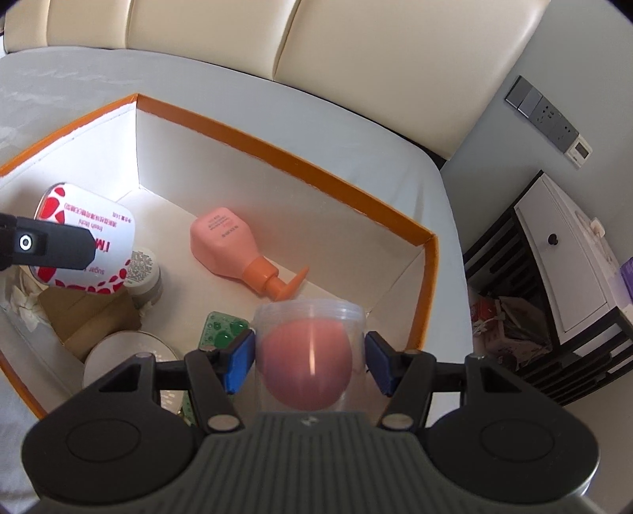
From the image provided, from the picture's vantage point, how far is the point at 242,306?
0.251 metres

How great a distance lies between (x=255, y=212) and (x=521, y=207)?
787 millimetres

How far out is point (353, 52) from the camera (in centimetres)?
50.5

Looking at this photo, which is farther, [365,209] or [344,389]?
[365,209]

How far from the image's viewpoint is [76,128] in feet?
0.552

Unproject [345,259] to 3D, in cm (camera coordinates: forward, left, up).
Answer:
(24.9, -2.8, 0.5)

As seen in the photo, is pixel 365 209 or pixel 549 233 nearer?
pixel 365 209

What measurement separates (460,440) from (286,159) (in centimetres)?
20.3

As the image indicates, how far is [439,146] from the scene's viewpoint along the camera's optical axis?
626mm

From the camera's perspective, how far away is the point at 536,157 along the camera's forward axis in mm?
619

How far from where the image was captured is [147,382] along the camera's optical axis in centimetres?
6.7

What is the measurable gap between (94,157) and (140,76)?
0.426m

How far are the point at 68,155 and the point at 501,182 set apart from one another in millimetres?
941

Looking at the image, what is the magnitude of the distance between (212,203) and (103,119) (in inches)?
5.47

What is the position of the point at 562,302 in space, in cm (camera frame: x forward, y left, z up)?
(44.8, -52.1, -7.5)

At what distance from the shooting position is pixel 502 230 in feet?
2.644

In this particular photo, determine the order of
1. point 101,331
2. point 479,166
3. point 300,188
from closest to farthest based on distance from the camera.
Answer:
1. point 101,331
2. point 300,188
3. point 479,166

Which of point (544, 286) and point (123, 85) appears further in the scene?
point (544, 286)

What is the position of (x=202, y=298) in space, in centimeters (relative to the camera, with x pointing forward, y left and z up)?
(24.3, 9.4, -2.8)

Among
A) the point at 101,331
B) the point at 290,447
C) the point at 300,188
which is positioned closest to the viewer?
the point at 290,447

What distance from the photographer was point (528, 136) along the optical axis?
23.08 inches

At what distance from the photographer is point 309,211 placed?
0.231m

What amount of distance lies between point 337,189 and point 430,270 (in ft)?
0.283
